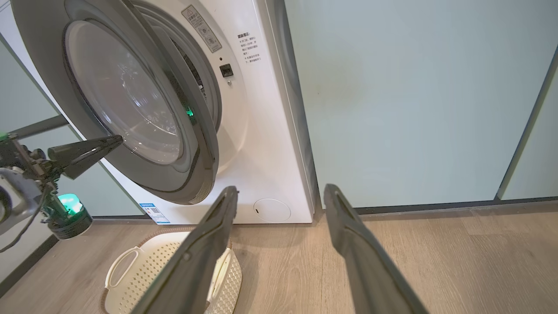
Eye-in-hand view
* **Euclidean distance the washing machine at pixel 261,131 to the point at 296,171:** 5 inches
* **distance camera to the washing machine at pixel 261,131:** 18 inches
* **the point at 325,299 distance to camera:** 19 inches
* **distance from camera to the point at 483,128:** 16 inches
* **the point at 386,35 camera depth:** 13 inches
* **the point at 296,171 distance from lens:** 21 inches
